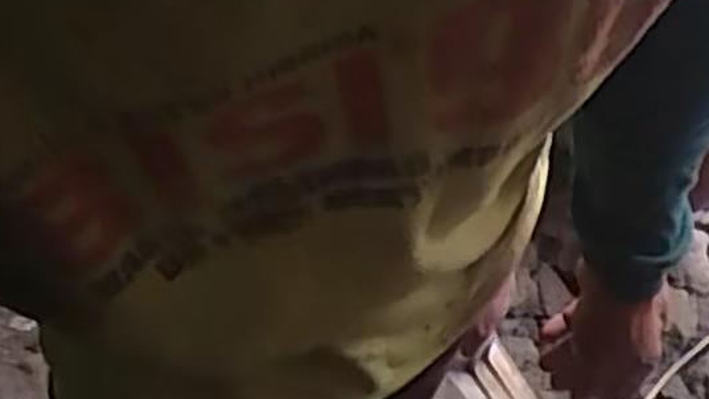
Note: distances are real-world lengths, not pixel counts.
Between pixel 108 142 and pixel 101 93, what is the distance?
0.022 m

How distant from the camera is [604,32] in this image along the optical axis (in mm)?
342

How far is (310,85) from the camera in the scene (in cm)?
31.8

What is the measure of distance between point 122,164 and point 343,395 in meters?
0.292

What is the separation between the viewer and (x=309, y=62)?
30.8 centimetres

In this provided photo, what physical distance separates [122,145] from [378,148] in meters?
0.099

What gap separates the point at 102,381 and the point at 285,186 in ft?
0.464

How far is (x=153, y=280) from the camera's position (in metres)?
0.378

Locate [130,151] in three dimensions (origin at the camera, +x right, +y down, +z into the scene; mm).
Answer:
(-72, -15, 309)

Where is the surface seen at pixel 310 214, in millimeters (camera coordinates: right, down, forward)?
(-18, 7, 394)

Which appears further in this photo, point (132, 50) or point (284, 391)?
point (284, 391)

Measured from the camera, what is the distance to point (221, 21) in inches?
11.12

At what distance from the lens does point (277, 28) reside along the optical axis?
11.49 inches

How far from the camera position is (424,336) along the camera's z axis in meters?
0.583

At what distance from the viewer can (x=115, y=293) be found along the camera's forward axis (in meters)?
0.369

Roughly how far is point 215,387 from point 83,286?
148mm

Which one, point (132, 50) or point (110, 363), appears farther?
point (110, 363)

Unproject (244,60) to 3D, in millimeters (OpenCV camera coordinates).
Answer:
(-34, -42, 297)

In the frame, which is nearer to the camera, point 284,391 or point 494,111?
point 494,111

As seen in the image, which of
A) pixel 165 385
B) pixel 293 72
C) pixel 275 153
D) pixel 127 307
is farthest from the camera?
pixel 165 385

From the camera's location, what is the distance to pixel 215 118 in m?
0.315

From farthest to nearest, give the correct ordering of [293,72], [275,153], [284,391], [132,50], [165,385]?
[284,391] > [165,385] > [275,153] > [293,72] > [132,50]

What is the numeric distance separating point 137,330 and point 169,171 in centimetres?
10.1
